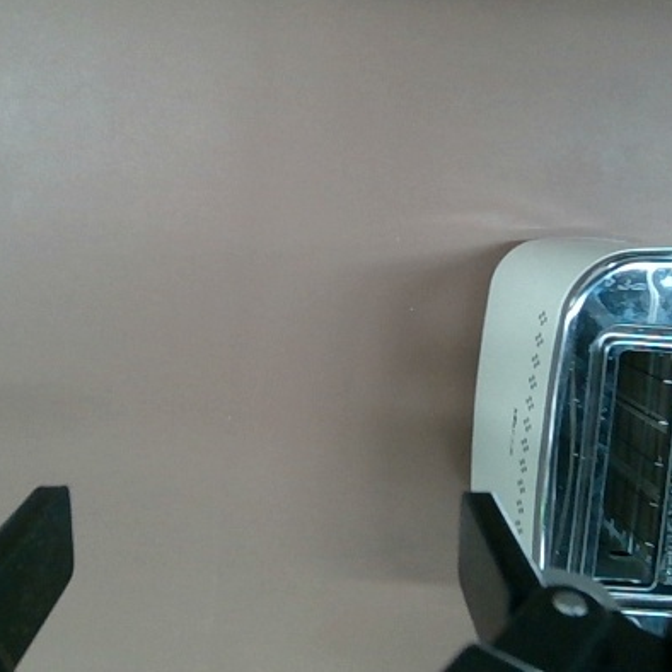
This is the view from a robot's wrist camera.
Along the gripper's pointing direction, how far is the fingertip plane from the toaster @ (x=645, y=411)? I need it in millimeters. 218 mm
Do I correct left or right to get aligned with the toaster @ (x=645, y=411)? right
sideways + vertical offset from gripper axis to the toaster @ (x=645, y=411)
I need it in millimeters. right by 209 mm and down by 53 mm
